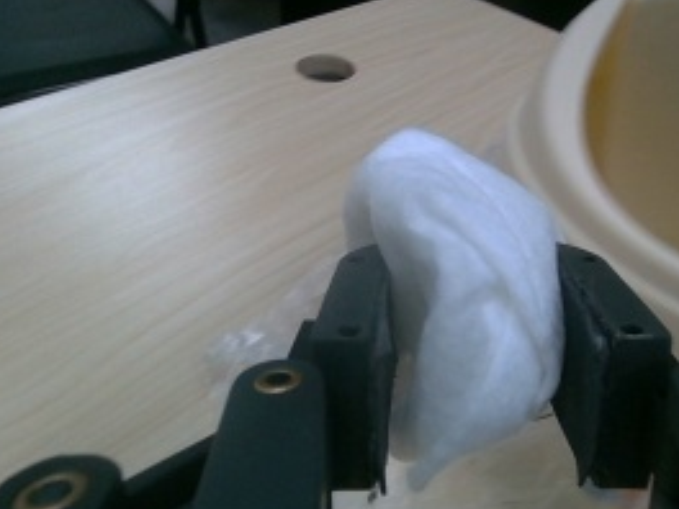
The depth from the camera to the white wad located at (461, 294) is 8.6 cm.
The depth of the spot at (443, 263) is 8.8 cm.
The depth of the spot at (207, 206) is 34.6 cm.
